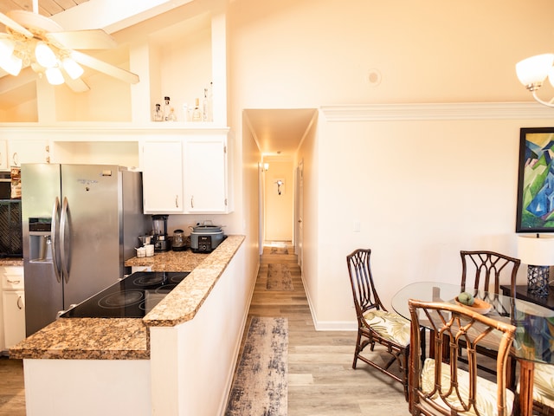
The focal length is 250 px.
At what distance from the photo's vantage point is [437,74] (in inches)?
109

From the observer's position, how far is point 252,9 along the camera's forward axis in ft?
9.04

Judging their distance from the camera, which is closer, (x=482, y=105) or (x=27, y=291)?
(x=27, y=291)

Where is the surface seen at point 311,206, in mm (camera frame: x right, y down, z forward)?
(483, -18, 3484)

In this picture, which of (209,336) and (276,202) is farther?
(276,202)

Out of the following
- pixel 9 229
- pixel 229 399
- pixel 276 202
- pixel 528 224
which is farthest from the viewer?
pixel 276 202

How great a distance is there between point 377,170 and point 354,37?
1495mm

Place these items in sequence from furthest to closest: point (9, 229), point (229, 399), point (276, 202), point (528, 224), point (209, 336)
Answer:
1. point (276, 202)
2. point (528, 224)
3. point (9, 229)
4. point (229, 399)
5. point (209, 336)

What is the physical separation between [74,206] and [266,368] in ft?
7.32

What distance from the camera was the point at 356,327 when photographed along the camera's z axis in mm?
2910

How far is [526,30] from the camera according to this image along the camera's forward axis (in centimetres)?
271

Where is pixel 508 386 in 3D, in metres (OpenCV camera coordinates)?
(1.56, 1.20, 1.66)

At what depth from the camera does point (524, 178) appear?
108 inches

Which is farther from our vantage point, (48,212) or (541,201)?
(541,201)

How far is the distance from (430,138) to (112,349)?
3282mm

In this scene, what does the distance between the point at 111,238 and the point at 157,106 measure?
1.44m

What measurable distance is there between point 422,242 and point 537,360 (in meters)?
1.60

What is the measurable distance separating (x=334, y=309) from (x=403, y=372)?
1.02 metres

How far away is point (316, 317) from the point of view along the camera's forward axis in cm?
299

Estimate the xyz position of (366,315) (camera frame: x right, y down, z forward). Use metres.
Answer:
(0.83, 0.99, 2.28)

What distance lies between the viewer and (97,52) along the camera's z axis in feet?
8.64

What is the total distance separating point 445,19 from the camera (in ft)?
8.87

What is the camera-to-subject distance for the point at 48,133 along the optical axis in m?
2.55
